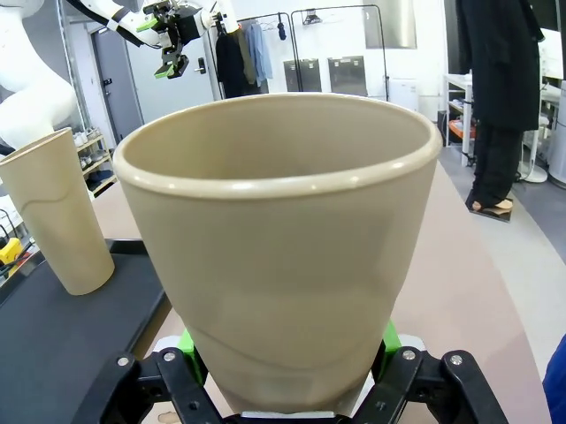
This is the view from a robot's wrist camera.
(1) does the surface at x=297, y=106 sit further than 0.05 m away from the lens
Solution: Yep
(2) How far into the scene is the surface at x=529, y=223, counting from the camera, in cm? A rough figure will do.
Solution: About 159 cm from the camera.
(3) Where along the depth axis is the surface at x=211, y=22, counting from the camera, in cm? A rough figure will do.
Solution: The surface at x=211, y=22 sits about 51 cm away.
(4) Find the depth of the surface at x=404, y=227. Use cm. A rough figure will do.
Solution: It's about 7 cm away.
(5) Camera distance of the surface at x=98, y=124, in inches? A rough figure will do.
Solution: Around 157 in.
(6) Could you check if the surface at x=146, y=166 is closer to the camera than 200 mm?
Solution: Yep
